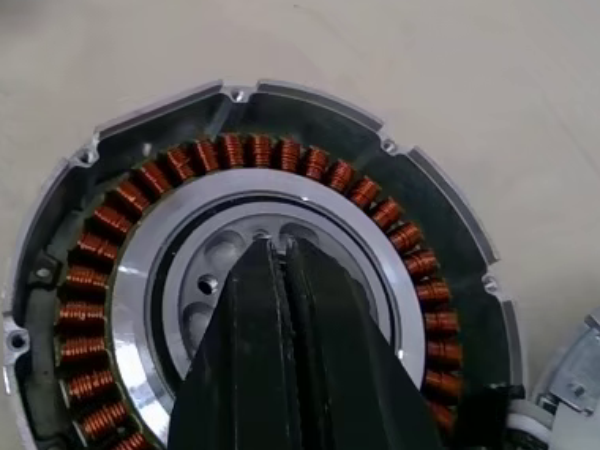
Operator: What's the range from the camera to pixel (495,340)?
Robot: 12 cm
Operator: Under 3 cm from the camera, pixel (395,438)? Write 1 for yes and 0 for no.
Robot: 0
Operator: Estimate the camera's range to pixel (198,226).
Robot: 10 cm
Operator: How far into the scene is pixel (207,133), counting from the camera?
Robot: 12 cm
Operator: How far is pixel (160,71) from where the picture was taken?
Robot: 14 cm
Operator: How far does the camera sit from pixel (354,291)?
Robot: 9 cm
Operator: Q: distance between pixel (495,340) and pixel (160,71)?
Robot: 9 cm
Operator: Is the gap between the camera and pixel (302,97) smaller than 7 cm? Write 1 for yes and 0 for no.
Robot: 0
